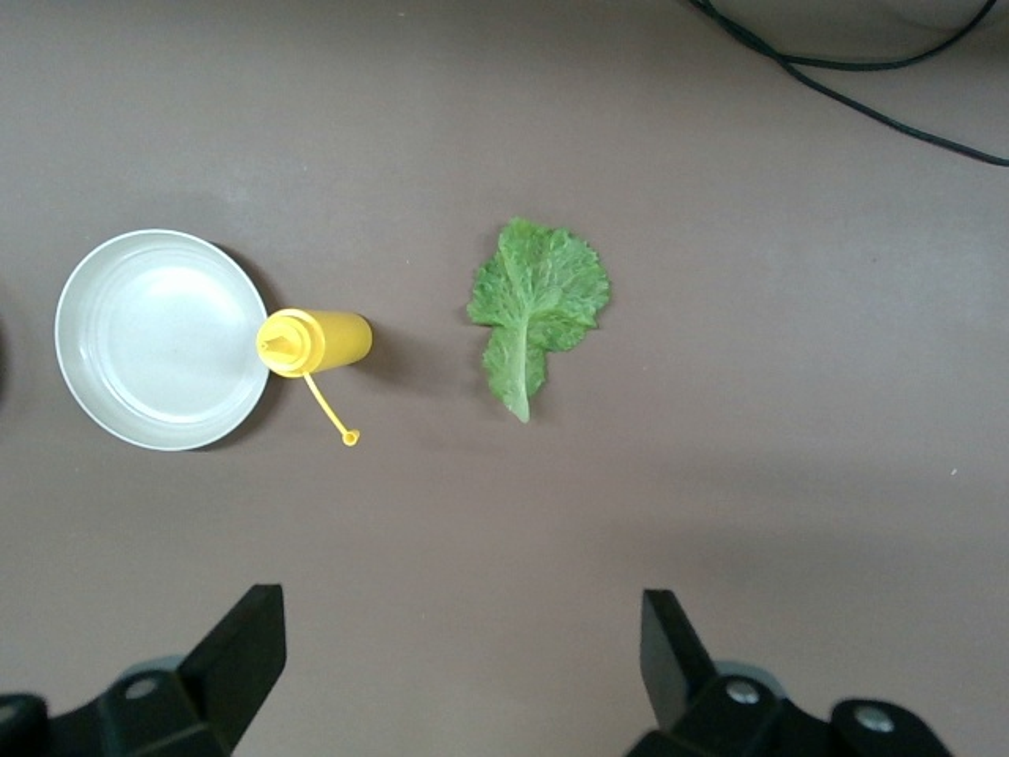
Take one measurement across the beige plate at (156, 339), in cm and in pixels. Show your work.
Real size ≈ 19.8 cm
Opposite edges: (161, 231), (161, 450)
Size in the image = 450 − 231 = 219 px
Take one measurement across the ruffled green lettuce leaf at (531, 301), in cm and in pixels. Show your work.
Real size ≈ 14.2 cm
Opposite edges: (484, 368), (578, 237)
Size in the image = √((578 − 484)² + (368 − 237)²) = 161 px
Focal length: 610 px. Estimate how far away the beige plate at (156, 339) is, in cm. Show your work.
Distance from the camera = focal length × real size ÷ size in the image = 610 × 19.8 ÷ 219 = 55.2 cm
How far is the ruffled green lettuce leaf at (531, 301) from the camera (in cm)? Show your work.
Distance from the camera = focal length × real size ÷ size in the image = 610 × 14.2 ÷ 161 = 53.8 cm
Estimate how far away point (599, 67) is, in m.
0.528
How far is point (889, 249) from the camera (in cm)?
53.6
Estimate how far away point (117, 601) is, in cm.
59.9
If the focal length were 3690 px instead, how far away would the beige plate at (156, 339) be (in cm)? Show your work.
Distance from the camera = focal length × real size ÷ size in the image = 3690 × 19.8 ÷ 219 = 333.6 cm
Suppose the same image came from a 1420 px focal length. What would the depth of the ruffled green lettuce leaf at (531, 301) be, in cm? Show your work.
Distance from the camera = focal length × real size ÷ size in the image = 1420 × 14.2 ÷ 161 = 125.2 cm
